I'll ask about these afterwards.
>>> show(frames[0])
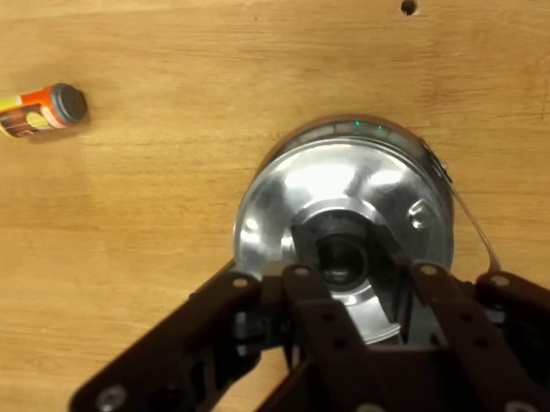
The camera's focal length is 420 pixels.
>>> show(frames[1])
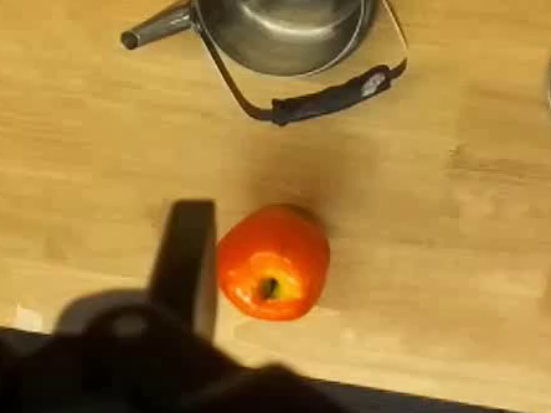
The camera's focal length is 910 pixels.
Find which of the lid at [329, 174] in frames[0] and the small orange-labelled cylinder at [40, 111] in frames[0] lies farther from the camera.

The small orange-labelled cylinder is the more distant one.

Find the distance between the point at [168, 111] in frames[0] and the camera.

It's 293 millimetres away.

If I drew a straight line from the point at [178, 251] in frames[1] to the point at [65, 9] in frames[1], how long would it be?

Around 521 millimetres, point to point.

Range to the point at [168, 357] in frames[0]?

It's about 89 millimetres away.

